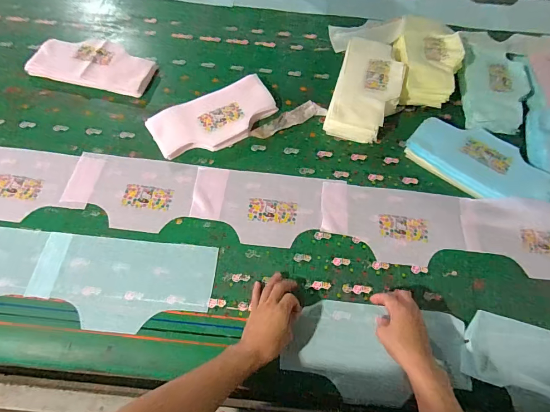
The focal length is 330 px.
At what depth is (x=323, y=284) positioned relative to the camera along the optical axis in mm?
628

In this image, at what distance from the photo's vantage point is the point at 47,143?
0.739 metres

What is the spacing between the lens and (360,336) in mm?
596

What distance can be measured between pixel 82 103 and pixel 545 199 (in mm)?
1044

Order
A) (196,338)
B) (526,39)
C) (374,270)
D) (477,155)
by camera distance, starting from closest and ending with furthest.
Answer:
(196,338) → (374,270) → (477,155) → (526,39)

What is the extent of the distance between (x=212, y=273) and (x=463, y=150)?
1.964 ft

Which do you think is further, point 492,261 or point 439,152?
point 439,152

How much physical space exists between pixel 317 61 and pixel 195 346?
2.453ft

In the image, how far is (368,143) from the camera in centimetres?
77.2

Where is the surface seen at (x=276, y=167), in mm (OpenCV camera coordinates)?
(3, -85, 739)

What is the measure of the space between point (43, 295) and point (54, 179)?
0.812 feet

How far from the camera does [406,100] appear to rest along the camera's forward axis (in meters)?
0.788

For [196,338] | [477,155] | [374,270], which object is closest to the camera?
[196,338]

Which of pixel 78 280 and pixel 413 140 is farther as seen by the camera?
pixel 413 140

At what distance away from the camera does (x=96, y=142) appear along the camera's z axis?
0.742 meters

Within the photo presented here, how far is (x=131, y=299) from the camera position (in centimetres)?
60.1

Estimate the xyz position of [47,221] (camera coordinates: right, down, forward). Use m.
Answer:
(-0.448, 0.030, 0.652)

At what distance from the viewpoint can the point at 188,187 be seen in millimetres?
706

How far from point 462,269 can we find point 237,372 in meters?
0.471

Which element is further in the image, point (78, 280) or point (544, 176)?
point (544, 176)

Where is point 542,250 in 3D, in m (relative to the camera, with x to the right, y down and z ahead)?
(0.540, 0.089, 0.668)

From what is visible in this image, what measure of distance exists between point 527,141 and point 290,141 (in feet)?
1.815

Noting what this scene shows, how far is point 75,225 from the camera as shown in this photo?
0.657m
